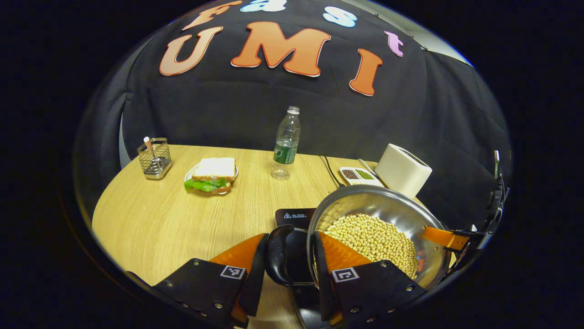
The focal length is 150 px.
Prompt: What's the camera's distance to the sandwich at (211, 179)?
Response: Around 30.3 cm

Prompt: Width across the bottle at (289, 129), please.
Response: Around 5.7 cm

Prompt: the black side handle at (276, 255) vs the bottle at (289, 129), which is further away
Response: The bottle

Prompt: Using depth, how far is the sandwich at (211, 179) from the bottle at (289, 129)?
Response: Around 23.3 cm

